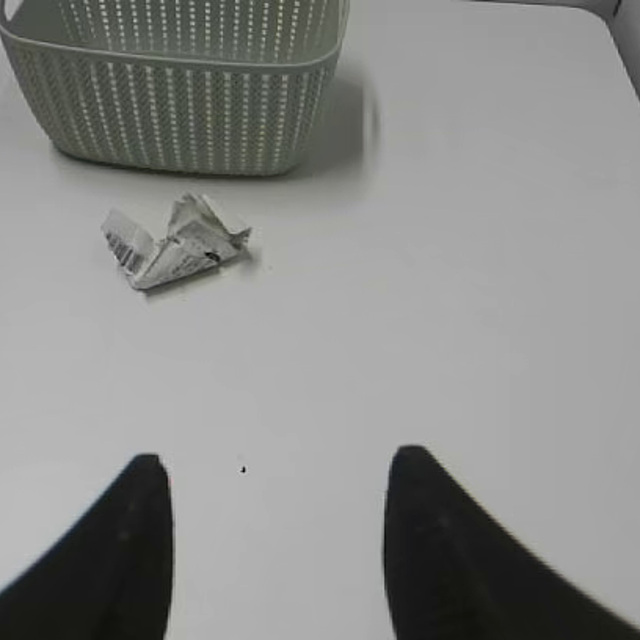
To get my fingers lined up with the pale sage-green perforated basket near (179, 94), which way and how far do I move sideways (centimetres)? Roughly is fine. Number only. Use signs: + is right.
-5
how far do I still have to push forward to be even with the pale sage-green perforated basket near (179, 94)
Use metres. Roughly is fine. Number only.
0.37
